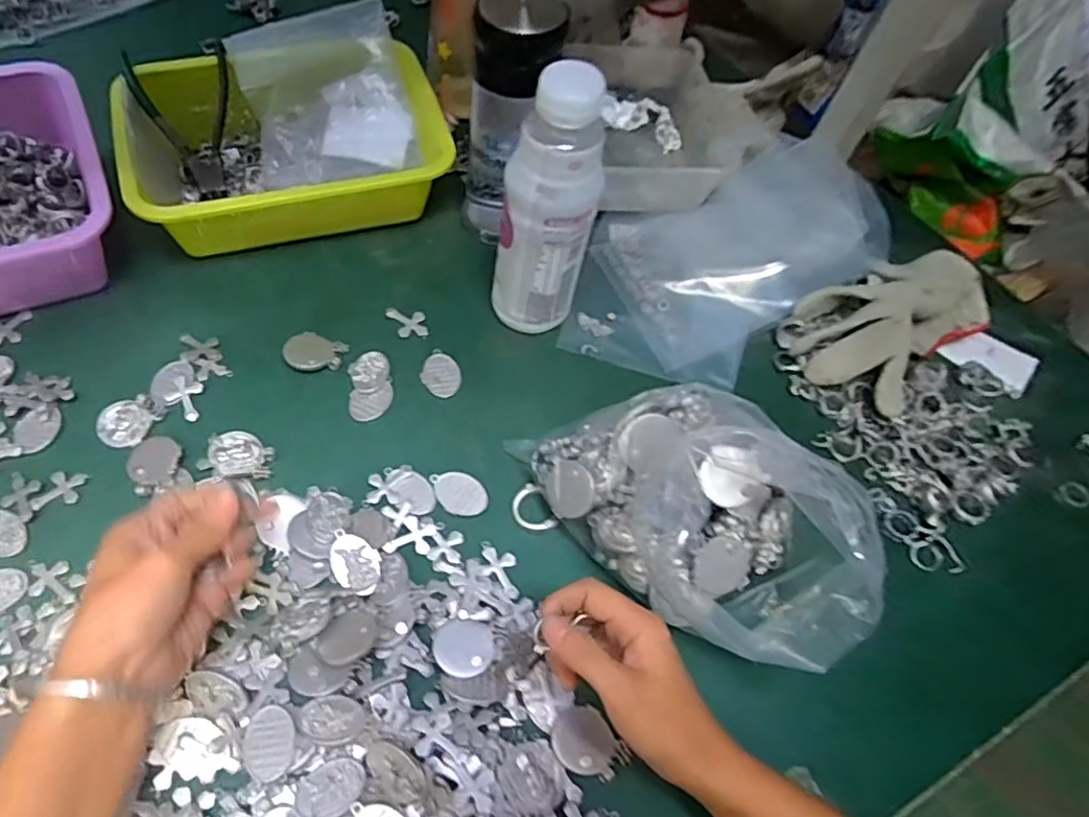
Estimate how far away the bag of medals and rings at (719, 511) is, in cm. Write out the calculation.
Opposite edges: (593, 412), (861, 644)
True size: about 23.1 cm
Size in pixels = sqrt((861 - 593)^2 + (644 - 412)^2) = 354 px
Focal length: about 640 px
Depth = focal length * true size / size in pixels = 640 * 23.1 / 354 = 41.8 cm
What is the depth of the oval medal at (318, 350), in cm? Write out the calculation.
Opposite edges: (281, 352), (346, 352)
True size: about 5.2 cm
Size in pixels = 346 - 281 = 65 px
Depth = focal length * true size / size in pixels = 640 * 5.2 / 65 = 51.2 cm
